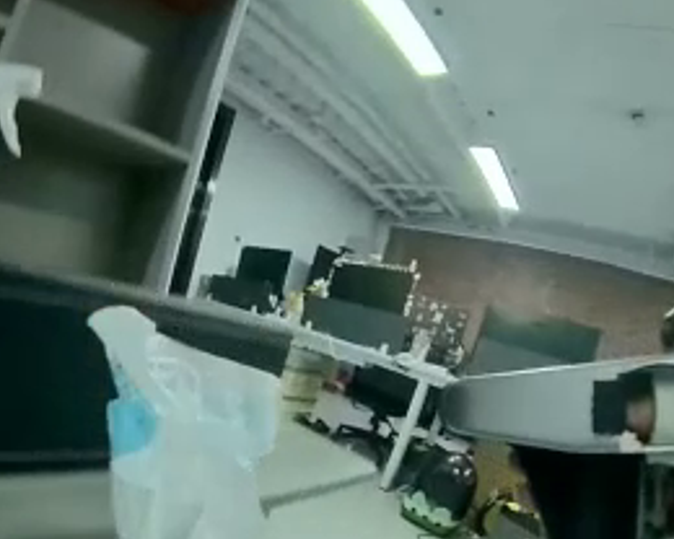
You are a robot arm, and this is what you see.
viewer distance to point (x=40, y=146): 16.8 in
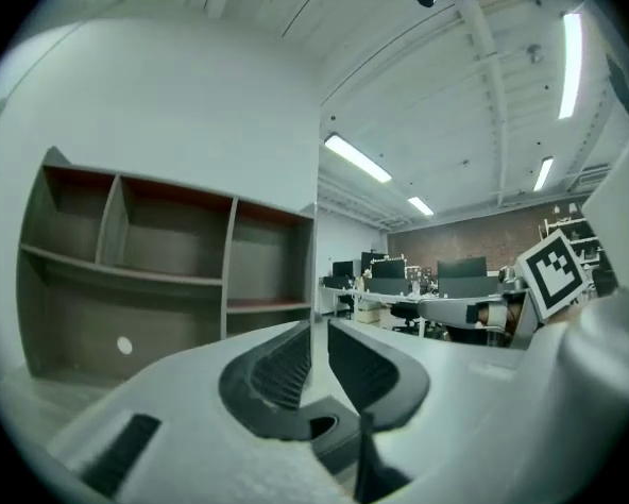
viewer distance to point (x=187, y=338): 14.3 in
